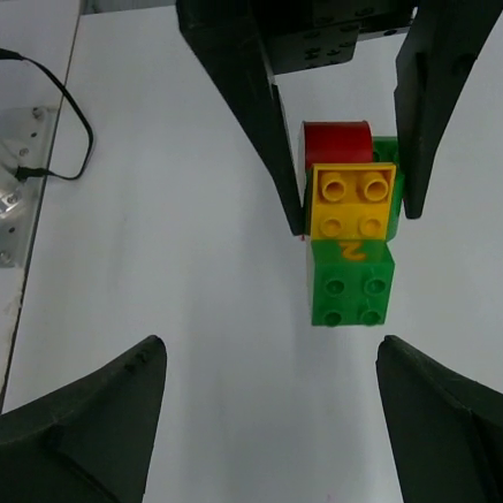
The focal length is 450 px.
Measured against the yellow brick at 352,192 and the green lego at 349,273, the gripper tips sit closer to the green lego.
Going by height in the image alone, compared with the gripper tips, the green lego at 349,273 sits higher.
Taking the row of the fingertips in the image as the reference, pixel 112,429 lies below it.
